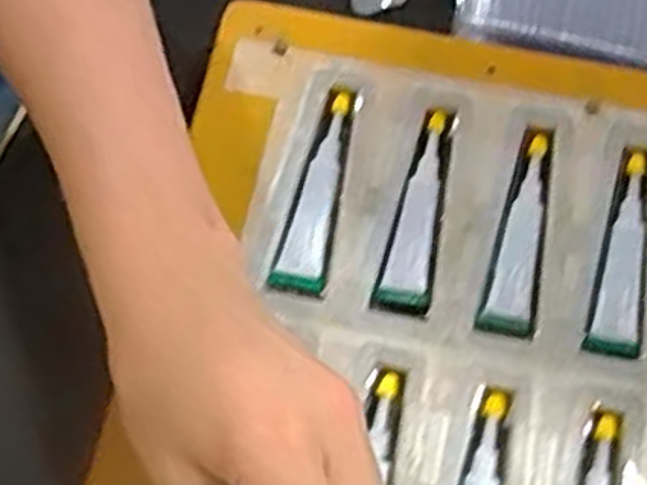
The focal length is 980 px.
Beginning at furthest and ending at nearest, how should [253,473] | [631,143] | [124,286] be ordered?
1. [631,143]
2. [124,286]
3. [253,473]

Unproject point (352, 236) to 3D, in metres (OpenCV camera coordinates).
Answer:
(0.012, -0.002, 0.394)

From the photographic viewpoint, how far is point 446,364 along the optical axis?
0.371 m

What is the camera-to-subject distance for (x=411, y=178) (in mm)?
400

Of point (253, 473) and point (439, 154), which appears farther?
point (439, 154)

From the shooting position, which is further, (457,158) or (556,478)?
(457,158)

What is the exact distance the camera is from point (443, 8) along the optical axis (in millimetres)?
462

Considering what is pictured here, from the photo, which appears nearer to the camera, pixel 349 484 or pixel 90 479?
pixel 349 484

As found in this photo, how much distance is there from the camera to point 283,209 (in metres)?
0.401

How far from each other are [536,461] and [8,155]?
26.7 cm

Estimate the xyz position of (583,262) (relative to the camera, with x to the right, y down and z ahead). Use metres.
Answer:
(0.104, 0.008, 0.387)

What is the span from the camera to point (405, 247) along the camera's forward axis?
39.1 centimetres

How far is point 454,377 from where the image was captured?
1.211 ft

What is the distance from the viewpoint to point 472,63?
41.3 centimetres

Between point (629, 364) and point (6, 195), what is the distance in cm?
27.9

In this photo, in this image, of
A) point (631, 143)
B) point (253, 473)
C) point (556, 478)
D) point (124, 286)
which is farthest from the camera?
point (631, 143)

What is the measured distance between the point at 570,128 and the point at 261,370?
0.187 meters

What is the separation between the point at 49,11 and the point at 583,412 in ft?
0.778

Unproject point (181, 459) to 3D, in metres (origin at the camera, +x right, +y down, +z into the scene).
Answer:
(-0.042, 0.065, 0.295)

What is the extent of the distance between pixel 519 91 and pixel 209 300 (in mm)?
176

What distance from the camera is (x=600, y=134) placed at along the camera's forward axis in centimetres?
40.3

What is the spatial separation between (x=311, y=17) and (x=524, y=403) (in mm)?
184

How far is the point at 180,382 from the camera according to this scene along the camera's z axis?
0.292 metres
